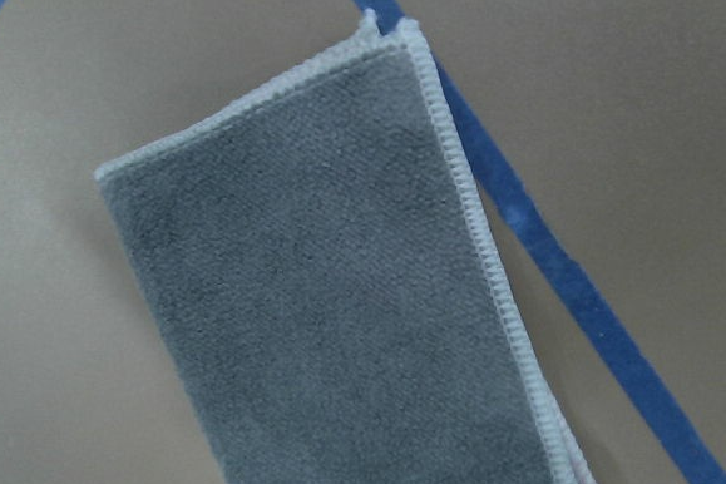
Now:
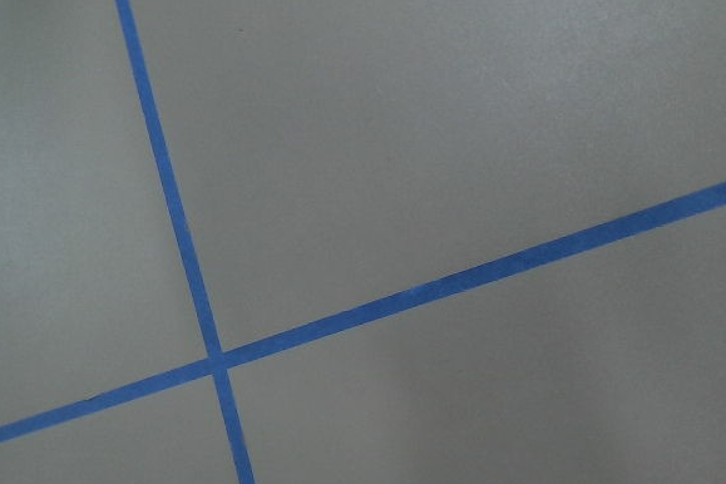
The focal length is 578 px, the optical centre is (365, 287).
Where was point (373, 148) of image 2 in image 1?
out of view
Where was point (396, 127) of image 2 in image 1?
out of view
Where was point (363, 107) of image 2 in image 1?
out of view
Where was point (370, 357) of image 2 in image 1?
out of view
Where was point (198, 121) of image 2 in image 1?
out of view
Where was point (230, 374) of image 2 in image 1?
out of view
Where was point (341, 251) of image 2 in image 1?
out of view
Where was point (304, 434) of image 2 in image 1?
out of view
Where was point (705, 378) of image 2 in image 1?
out of view
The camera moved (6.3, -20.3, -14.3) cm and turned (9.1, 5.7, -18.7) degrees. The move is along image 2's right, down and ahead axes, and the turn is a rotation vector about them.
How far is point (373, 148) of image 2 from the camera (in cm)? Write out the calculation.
In image 1: out of view, so can't triangulate
Depth by eye ≈ 32.0 cm
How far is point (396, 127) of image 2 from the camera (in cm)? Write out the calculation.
In image 1: out of view, so can't triangulate
Depth by eye ≈ 31.6 cm
